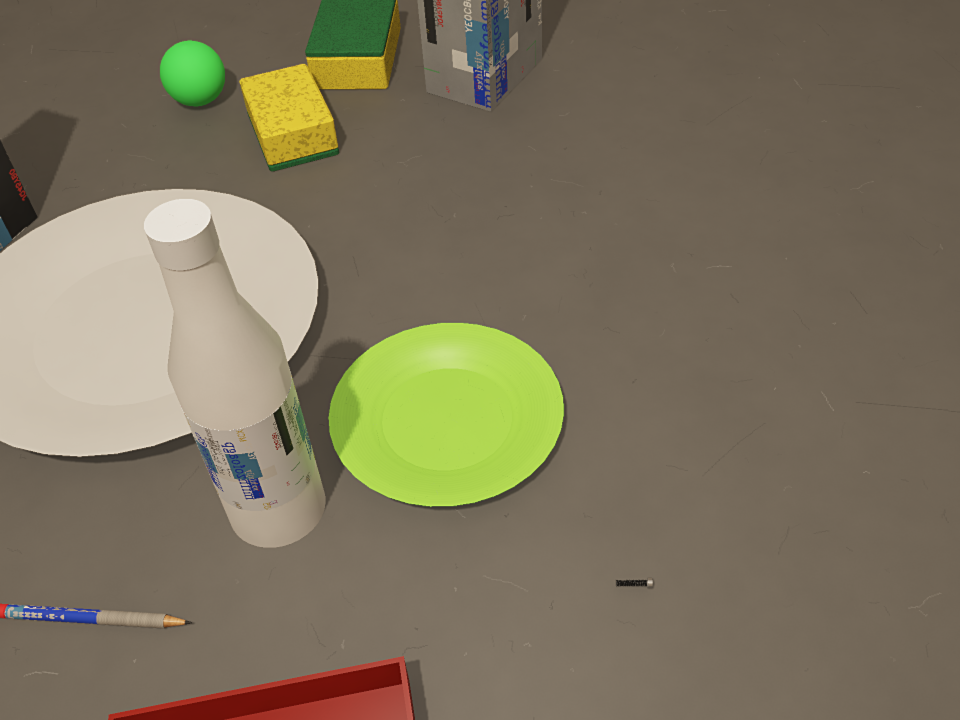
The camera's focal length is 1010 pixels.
57 centimeters — is the ball at <192, 73> closer than that to the camera?
Answer:
No.
Say which is more distant from the camera: the pen at <89, 616> or the sponge at <289, 117>. Answer in a sentence.
Answer:
Of the pen at <89, 616> and the sponge at <289, 117>, the more remote from the camera is the sponge.
how much farther is the point at <538, 14> compared to the plate at <446, 414>
Answer in a sentence.
Answer:
The point at <538, 14> is farther from the camera than the plate at <446, 414> by 24.5 centimeters.
What is the distance between the camera and the point at <280, 489>? Answer in a sentence.
Answer:
In this image, the depth of the point at <280, 489> is roughly 57.0 centimeters.
